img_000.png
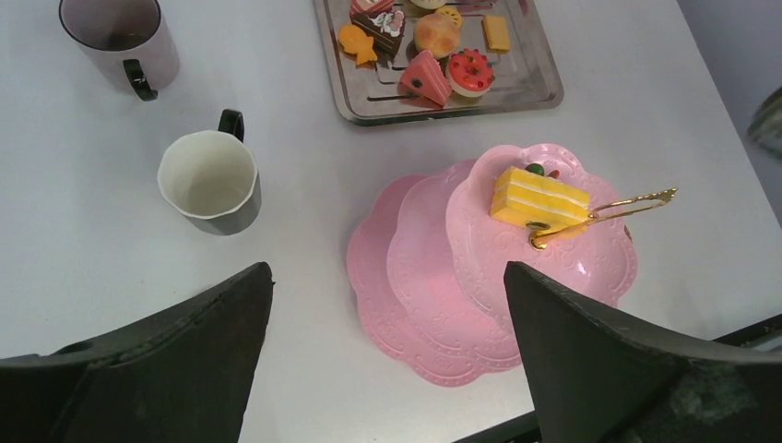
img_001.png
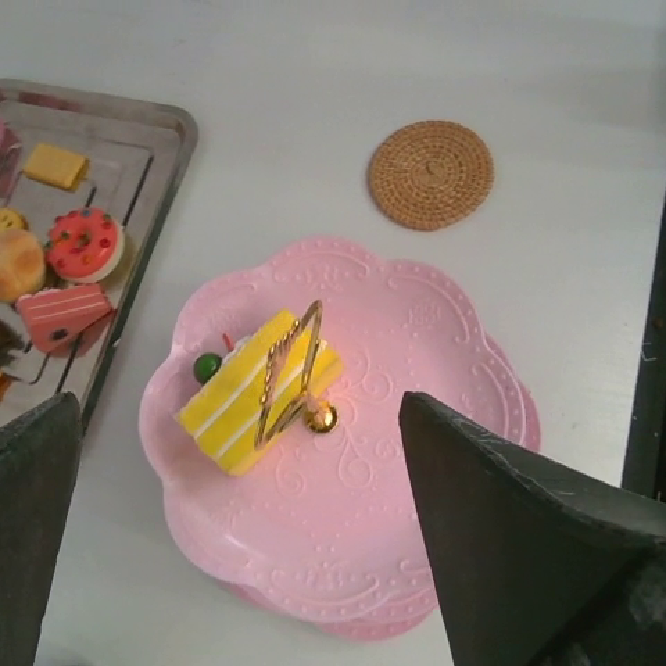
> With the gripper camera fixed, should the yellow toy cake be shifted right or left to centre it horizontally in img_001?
Right.
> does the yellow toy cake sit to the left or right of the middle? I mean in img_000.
Right.
